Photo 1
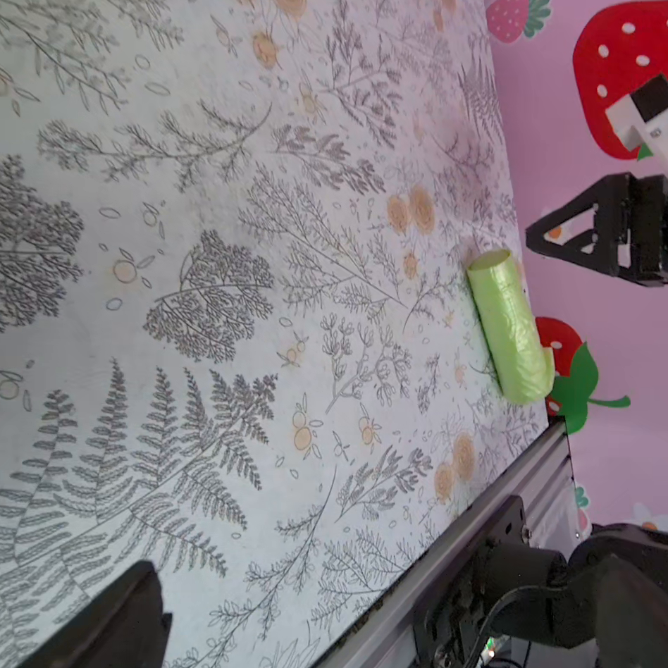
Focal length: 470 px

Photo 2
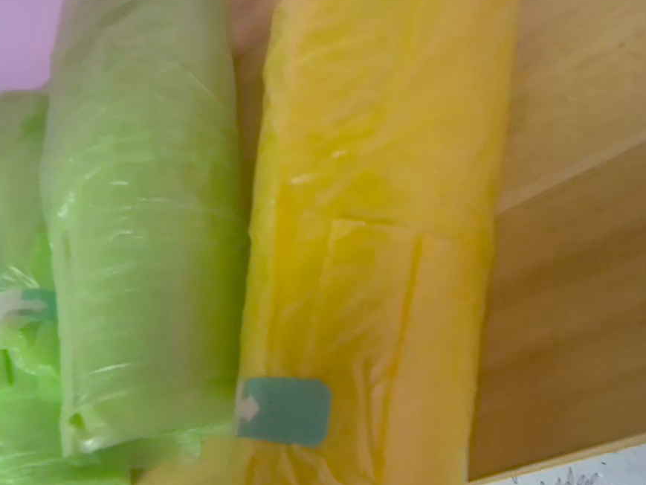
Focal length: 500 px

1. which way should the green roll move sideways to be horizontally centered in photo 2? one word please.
Right
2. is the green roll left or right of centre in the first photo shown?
Right
